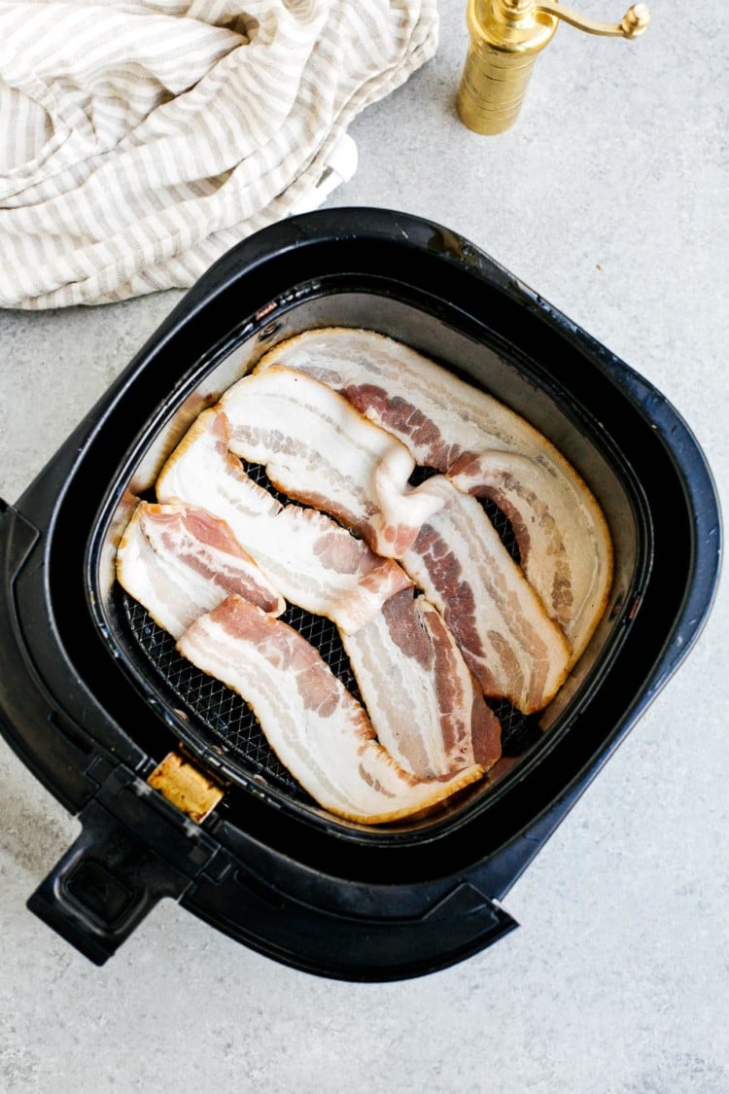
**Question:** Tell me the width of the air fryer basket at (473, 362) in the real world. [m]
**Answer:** 0.205 metres

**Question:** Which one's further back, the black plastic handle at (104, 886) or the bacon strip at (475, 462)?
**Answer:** the bacon strip

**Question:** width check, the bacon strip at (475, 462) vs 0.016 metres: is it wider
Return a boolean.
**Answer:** true

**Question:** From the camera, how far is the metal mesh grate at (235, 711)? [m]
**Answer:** 0.584 metres

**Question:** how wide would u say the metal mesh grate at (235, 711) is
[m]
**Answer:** 0.154 metres

